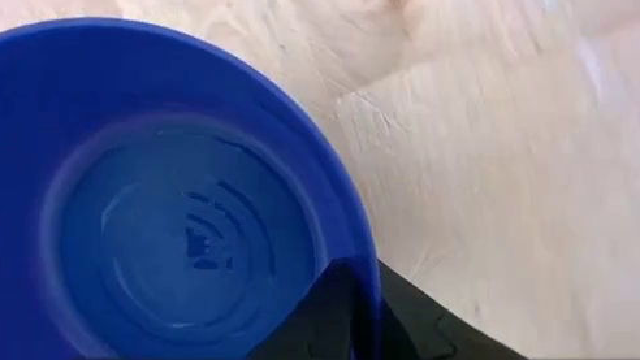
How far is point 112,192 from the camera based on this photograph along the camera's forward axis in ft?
0.405

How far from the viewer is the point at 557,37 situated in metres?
0.120

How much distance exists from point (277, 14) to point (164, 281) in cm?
8.5

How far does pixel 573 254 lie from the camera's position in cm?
13.0

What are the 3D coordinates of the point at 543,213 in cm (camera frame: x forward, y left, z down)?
(12.8, -6.7, 1.0)

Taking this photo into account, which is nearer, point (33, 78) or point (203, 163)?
point (33, 78)

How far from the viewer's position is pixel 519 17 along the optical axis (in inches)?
4.66

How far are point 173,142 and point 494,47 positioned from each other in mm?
94

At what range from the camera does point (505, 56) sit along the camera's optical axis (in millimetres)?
120

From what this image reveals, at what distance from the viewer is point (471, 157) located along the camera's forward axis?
0.124m

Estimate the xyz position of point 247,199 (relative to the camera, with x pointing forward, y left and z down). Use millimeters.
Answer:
(121, 21, 6)

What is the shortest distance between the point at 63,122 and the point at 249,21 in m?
0.057

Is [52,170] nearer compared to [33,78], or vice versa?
[33,78]

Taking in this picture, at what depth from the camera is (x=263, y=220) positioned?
122 millimetres

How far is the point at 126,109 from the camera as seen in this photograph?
11.3 centimetres

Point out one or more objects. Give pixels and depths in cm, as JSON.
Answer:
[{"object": "bowl", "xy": [185, 233], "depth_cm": 12.4}]

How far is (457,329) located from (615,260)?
3.74 inches
